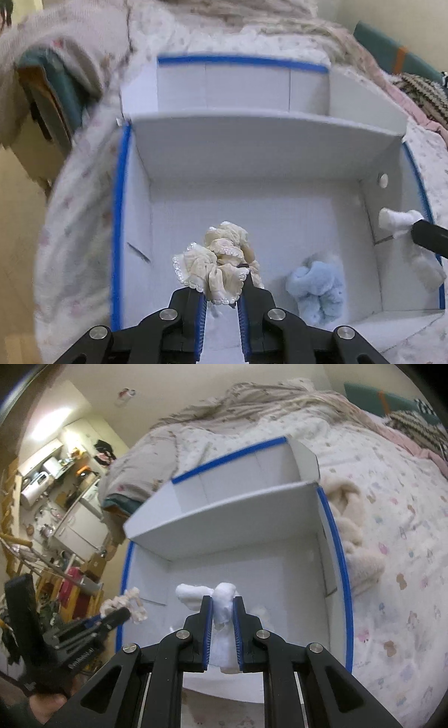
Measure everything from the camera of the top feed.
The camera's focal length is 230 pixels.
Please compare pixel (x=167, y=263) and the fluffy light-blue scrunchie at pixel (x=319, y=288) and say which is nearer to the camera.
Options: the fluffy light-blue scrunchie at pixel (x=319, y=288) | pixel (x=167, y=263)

the fluffy light-blue scrunchie at pixel (x=319, y=288)

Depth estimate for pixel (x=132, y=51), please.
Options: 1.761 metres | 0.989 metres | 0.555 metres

0.555 metres

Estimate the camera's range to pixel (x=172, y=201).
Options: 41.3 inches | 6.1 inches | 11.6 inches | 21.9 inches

11.6 inches

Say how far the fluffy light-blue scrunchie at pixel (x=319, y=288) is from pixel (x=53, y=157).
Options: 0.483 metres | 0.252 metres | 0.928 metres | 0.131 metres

0.928 metres

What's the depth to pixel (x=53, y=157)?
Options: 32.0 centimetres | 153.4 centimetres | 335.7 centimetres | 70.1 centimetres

70.1 centimetres

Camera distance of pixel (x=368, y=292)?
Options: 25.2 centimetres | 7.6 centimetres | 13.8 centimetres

25.2 centimetres

